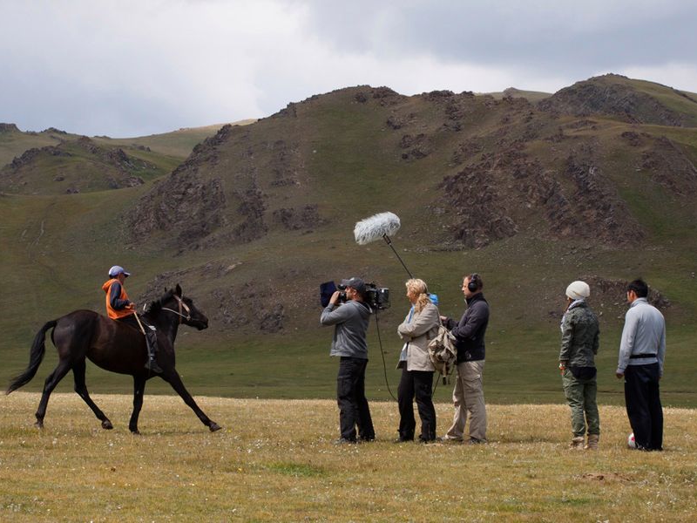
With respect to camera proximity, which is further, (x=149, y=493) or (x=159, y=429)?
(x=159, y=429)

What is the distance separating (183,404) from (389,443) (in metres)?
13.6

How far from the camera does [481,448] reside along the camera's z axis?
19.1m

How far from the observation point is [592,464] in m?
16.8

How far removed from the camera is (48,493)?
1423 cm

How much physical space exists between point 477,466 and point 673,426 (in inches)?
384

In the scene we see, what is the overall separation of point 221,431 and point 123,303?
3586 mm

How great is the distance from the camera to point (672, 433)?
23053 millimetres

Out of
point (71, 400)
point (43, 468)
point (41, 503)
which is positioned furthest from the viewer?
point (71, 400)

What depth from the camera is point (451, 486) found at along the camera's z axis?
1509 cm

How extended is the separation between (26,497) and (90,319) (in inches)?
324

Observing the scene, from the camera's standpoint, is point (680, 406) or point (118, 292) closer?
point (118, 292)

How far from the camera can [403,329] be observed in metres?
19.8

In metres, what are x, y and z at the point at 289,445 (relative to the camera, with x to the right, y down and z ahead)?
(-1.15, 3.60, 19.56)

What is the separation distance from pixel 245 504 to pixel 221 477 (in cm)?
211

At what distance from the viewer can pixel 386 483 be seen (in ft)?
50.4

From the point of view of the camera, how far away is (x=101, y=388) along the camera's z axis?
7617 centimetres

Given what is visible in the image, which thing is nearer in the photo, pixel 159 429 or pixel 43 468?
pixel 43 468

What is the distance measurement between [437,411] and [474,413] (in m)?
9.29

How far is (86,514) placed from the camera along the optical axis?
13.0 m

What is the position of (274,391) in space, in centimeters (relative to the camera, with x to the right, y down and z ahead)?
(-510, 893, 6862)

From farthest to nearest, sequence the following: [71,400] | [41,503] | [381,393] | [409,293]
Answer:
1. [381,393]
2. [71,400]
3. [409,293]
4. [41,503]

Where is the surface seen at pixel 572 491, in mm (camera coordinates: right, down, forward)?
(3292, 3369, 14698)
